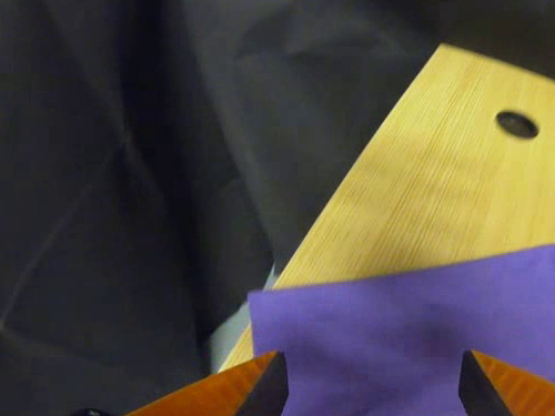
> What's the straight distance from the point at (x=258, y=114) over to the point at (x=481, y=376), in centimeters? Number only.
61.5
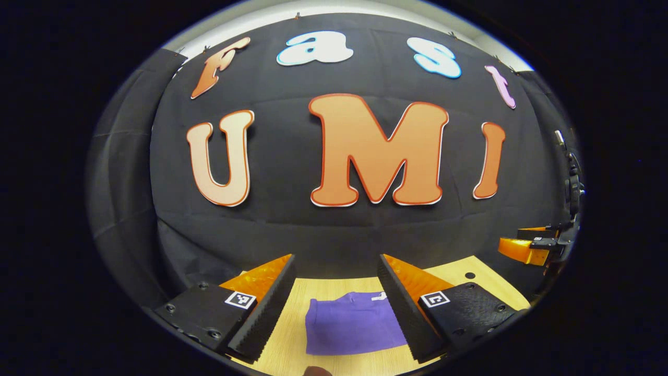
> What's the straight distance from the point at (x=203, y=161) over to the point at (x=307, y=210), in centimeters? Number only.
41.1
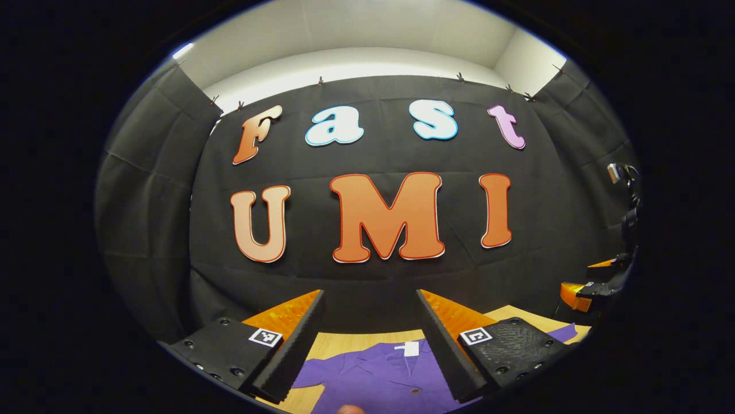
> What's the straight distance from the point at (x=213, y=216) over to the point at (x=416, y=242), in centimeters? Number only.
93.1
